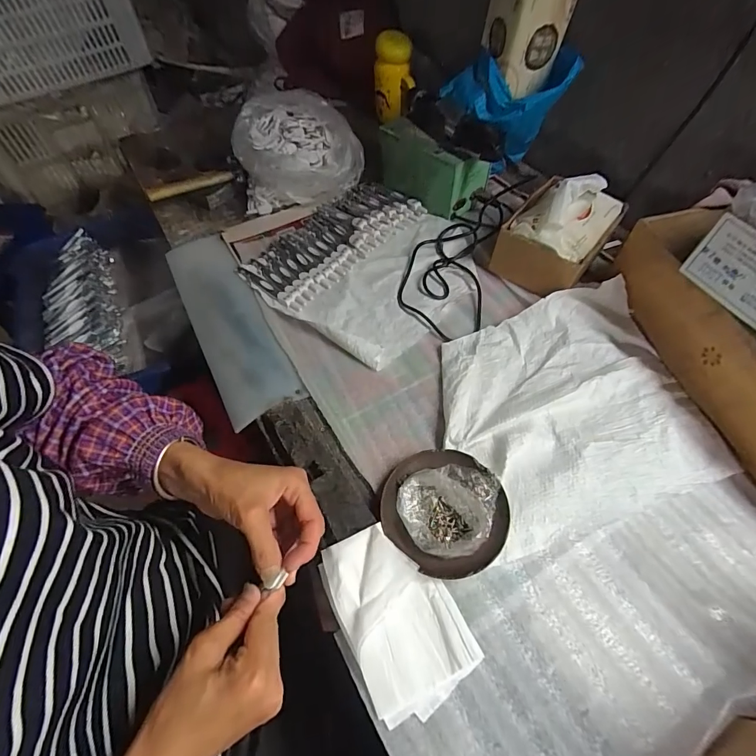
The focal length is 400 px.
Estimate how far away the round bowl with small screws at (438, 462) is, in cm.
37.6
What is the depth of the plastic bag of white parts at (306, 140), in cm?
66.9
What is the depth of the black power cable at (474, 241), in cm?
58.5
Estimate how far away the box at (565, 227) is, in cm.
53.8
